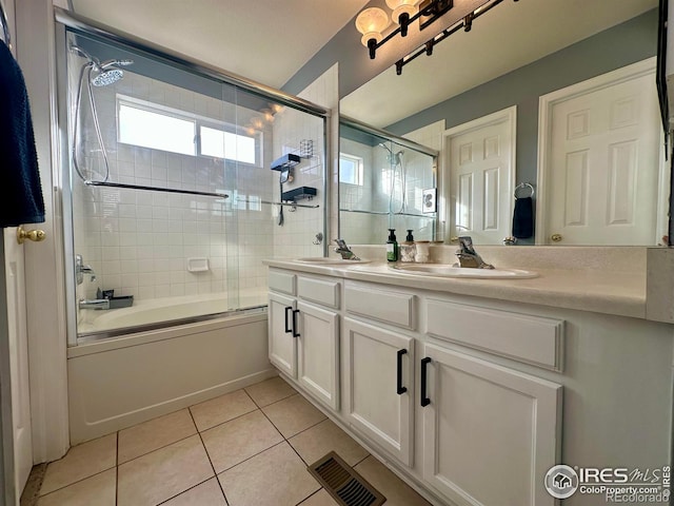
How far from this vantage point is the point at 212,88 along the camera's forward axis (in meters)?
2.16

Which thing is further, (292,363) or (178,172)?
(178,172)

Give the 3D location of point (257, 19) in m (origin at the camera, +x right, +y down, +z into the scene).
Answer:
(-0.56, -1.63, 1.90)

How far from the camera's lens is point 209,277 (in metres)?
2.56

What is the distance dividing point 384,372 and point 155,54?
2014 mm

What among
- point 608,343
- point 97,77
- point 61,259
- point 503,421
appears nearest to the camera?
point 608,343

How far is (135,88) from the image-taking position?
87.3 inches

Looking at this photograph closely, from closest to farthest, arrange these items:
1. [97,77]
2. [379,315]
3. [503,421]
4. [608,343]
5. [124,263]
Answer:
[608,343]
[503,421]
[379,315]
[97,77]
[124,263]

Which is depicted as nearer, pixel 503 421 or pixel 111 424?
pixel 503 421

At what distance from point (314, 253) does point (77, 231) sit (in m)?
1.47

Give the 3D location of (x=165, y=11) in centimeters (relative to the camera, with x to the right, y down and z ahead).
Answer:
(-115, -162, 182)

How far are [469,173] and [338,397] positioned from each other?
1.22 metres

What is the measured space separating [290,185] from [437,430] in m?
2.20

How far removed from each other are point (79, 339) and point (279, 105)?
199 centimetres

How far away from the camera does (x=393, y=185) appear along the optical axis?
68.7 inches

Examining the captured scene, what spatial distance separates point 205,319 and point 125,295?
104 centimetres

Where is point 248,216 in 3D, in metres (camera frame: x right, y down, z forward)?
(-0.81, -0.33, 2.48)

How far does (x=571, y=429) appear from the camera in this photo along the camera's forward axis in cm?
61

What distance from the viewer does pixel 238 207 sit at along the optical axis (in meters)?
2.41

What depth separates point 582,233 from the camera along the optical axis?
985 mm

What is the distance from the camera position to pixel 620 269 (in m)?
0.91

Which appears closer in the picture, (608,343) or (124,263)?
(608,343)

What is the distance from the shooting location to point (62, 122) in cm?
127
